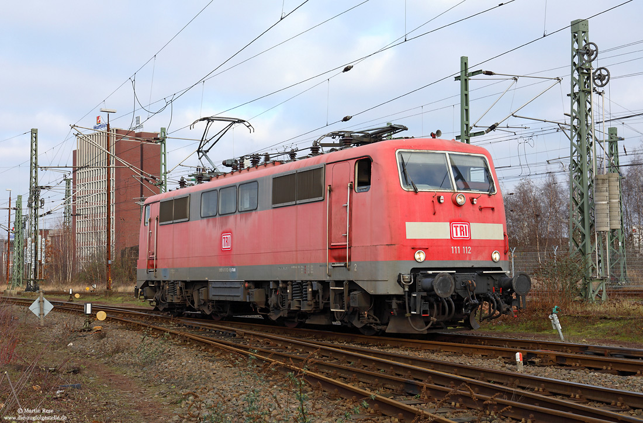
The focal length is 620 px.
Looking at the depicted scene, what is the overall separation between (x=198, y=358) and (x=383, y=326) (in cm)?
364

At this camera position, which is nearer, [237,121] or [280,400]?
[280,400]

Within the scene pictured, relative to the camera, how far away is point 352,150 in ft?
40.9

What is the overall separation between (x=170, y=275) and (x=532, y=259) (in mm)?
11957

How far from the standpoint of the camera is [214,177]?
17625 millimetres

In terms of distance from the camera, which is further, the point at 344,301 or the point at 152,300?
the point at 152,300

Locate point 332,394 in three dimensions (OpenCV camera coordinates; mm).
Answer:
(142, 2392, 8094)

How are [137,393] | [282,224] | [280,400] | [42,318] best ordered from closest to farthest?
[280,400] → [137,393] → [282,224] → [42,318]

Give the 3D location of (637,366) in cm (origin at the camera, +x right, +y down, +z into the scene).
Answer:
(440, 216, 862)

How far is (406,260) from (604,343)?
4.47 m

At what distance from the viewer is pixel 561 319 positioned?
582 inches

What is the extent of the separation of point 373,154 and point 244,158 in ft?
20.3

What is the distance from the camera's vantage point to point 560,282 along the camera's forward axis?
52.5ft

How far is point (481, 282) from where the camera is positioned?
1166 centimetres

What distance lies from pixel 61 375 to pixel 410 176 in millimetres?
7006

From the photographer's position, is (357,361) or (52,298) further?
(52,298)

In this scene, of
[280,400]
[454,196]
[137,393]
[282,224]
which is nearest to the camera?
[280,400]

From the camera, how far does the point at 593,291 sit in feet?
53.2

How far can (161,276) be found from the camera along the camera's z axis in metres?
19.9

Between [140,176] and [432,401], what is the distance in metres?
23.9

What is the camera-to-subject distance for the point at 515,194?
68.8m

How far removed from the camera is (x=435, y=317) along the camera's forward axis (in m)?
11.6

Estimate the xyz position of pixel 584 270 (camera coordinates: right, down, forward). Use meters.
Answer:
(6.83, 1.53, 16.08)
